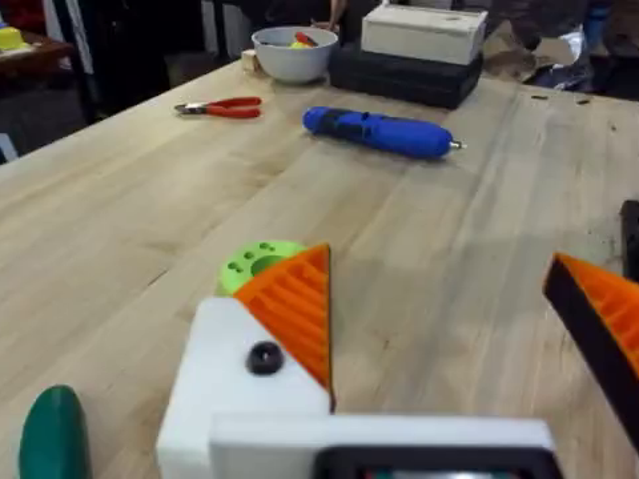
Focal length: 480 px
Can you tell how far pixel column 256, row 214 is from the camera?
The camera is 52.5 cm from pixel column 256, row 214.
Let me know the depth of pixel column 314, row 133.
Close to 70.0 cm.
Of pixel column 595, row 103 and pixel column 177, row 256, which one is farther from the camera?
My answer is pixel column 595, row 103.
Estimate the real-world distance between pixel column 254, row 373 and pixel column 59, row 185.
It comes to 53.7 cm.
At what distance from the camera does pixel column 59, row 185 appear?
Around 57.1 cm.
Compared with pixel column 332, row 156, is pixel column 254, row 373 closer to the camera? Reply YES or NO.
YES
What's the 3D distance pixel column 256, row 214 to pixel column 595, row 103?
Roughly 65.0 cm.
